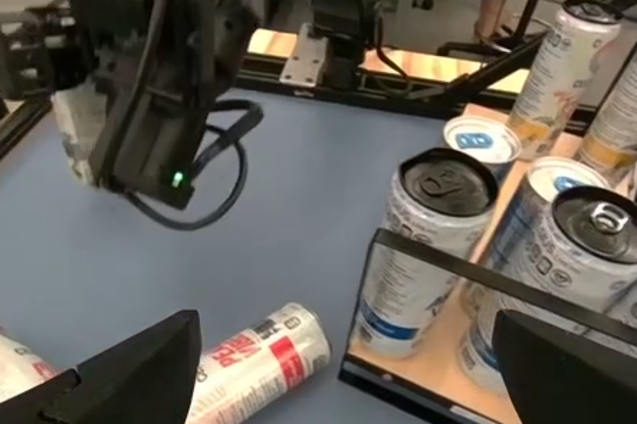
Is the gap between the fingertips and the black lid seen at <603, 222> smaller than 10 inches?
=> Yes.
